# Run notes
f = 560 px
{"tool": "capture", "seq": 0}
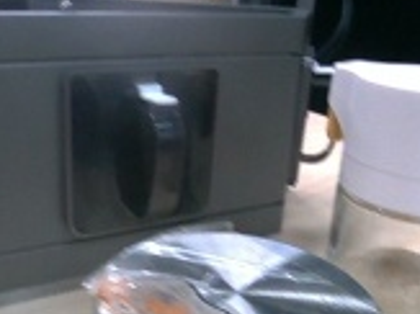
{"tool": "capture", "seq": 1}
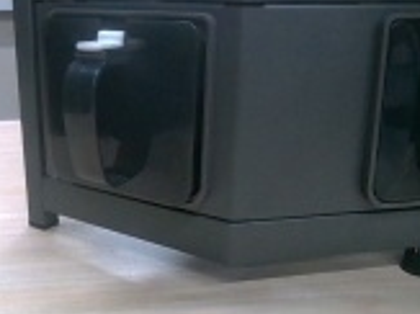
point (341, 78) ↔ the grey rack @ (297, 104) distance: 0.02 m
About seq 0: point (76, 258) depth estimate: 0.29 m
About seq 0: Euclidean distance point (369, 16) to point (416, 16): 0.14 m
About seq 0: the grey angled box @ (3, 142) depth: 0.25 m
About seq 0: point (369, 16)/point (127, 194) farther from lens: Point (369, 16)
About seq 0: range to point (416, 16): 1.51 m
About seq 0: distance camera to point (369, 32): 1.62 m
